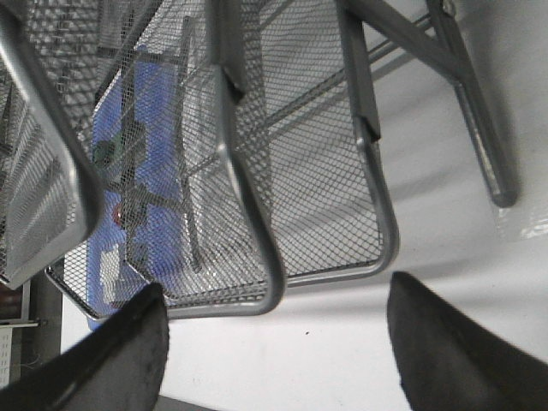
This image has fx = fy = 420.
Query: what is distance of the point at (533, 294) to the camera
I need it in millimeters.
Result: It's roughly 171 millimeters from the lens.
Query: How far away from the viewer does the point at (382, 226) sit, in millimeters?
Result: Maybe 164 millimeters.
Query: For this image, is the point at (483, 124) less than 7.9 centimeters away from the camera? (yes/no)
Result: no
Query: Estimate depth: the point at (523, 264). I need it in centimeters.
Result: Around 17.6 centimeters.
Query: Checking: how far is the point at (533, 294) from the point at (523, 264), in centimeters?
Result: The distance is about 1.2 centimeters.
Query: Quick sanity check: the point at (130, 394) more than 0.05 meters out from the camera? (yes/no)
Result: yes
